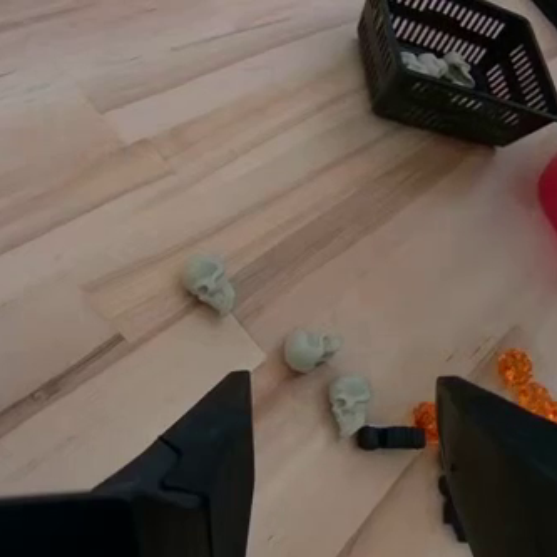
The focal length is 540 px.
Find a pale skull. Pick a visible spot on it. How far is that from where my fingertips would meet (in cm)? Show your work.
Where the fingertips would meet: at (372, 400), depth ≈ 11.0 cm
Pale skull: at (348, 390), depth ≈ 27.6 cm
Forward = object depth − fingertip depth = 27.6 − 11.0 = 16.6 cm
Right of the fingertips ≈ 0.4 cm
Down from the fingertips ≈ 2.4 cm
Total distance = √(forward² + right² + down²) = √(16.6² + 0.4² + 2.4²) = 16.8 cm
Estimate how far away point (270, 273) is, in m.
0.302
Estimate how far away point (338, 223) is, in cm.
33.9
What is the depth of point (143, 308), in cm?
26.2
